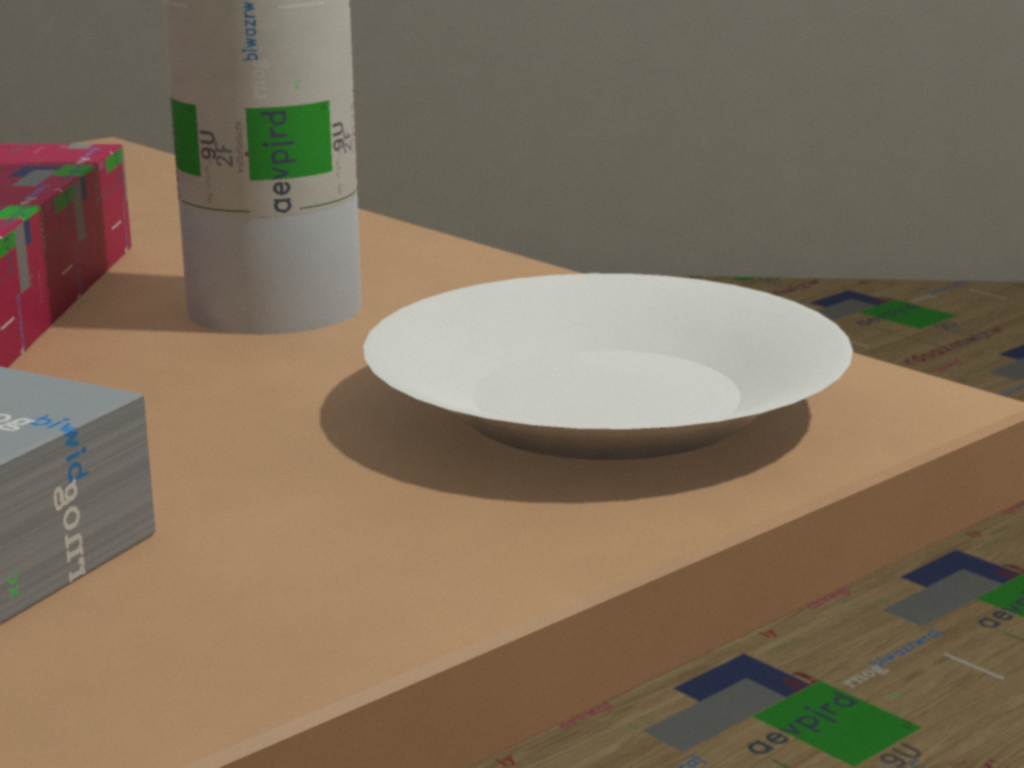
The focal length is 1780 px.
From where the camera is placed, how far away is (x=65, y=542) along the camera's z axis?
0.410m

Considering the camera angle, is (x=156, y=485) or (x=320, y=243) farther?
(x=320, y=243)

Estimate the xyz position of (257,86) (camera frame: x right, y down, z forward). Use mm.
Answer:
(-80, -94, 561)

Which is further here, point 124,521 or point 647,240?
point 647,240

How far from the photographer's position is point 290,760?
355mm

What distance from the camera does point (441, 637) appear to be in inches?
15.26

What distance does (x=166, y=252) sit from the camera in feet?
2.251

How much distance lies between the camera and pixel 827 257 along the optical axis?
3297mm

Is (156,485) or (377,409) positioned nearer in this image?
(156,485)

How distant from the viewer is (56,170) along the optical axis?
2.085 ft

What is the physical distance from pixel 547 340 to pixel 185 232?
130 millimetres

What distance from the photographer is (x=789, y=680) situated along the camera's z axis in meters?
1.895

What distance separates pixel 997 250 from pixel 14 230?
2902 mm

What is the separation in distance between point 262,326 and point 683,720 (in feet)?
4.298

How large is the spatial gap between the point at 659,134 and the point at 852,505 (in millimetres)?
2834

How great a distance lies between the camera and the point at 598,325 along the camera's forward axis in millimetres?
564

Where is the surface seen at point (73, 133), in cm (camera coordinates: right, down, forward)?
(-82.6, -47.2, 336.0)
